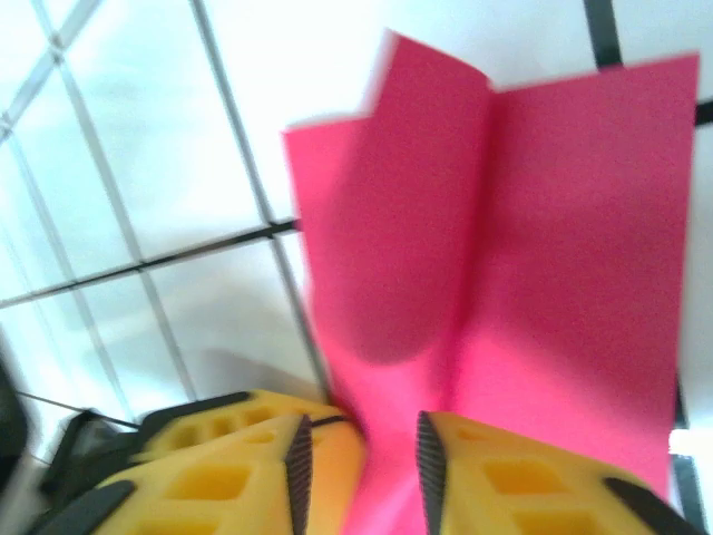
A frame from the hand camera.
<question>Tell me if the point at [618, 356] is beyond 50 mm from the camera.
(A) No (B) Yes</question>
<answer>(B)</answer>
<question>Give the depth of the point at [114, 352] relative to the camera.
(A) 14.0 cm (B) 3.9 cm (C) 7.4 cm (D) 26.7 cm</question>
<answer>(D)</answer>
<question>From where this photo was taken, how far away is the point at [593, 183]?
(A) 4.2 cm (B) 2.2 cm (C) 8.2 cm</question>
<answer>(C)</answer>
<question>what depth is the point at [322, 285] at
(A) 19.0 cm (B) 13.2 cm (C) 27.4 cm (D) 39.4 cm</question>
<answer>(B)</answer>
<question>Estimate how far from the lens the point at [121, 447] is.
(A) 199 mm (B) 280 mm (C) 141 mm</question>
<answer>(C)</answer>
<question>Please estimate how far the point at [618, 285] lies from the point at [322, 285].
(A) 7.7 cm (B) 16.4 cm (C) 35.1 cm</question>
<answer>(A)</answer>
